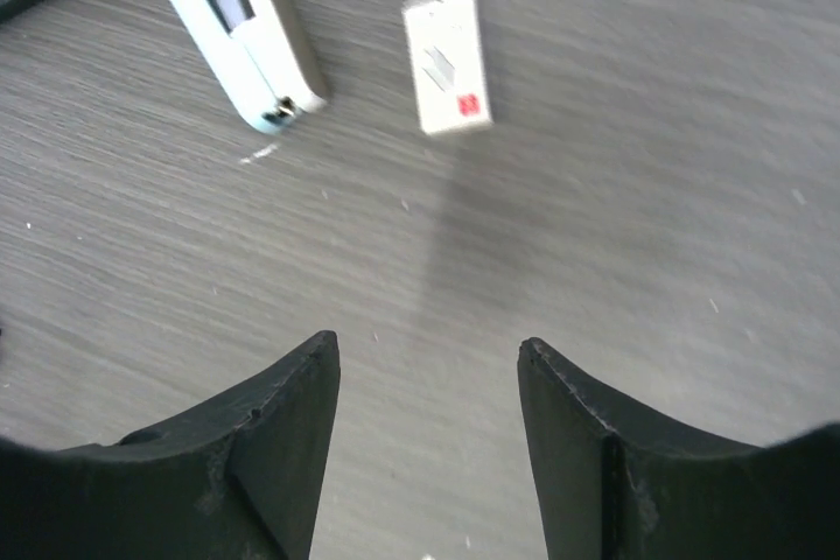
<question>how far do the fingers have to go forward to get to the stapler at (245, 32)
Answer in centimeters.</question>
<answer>About 15.1 centimeters.</answer>
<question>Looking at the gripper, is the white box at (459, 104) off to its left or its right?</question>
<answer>Right.</answer>
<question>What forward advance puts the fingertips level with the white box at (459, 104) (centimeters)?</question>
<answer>About 12.2 centimeters.</answer>
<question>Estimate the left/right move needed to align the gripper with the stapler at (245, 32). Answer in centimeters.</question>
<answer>Left: 8.3 centimeters.</answer>
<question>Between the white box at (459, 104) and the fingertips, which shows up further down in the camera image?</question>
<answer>The fingertips.</answer>
